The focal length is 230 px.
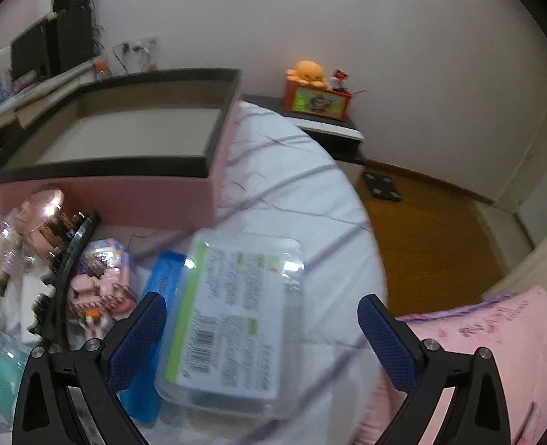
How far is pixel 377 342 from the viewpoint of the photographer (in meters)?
0.083

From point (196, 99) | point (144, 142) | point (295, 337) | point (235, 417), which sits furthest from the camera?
point (196, 99)

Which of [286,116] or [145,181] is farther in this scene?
[286,116]

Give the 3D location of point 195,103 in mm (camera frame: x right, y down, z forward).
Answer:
(-110, -174, 289)

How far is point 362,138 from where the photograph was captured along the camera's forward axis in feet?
3.390

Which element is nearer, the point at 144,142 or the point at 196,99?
the point at 144,142

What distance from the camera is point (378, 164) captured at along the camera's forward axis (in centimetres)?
158.7

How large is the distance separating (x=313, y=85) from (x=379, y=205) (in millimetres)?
821

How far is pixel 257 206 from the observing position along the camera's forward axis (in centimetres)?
17.4

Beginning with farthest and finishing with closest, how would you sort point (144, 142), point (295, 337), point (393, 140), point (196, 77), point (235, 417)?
1. point (393, 140)
2. point (196, 77)
3. point (144, 142)
4. point (295, 337)
5. point (235, 417)

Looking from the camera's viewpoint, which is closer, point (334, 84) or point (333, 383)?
point (333, 383)

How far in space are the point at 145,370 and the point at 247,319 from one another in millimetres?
60

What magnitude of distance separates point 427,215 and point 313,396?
5.666ft

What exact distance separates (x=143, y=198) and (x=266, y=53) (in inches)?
49.76

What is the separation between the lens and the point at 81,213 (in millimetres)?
110

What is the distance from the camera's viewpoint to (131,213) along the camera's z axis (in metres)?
0.135

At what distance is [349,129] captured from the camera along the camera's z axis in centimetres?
106.8

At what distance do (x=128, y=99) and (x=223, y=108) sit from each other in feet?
0.738

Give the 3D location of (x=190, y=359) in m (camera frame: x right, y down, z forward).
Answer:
(-0.032, 0.054, 0.076)

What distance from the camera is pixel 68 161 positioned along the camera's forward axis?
101 mm

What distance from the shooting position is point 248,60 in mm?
1033

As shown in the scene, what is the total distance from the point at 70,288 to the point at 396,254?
129.6 centimetres

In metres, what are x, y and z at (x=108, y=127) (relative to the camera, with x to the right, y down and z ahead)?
(-0.217, -0.130, 0.231)
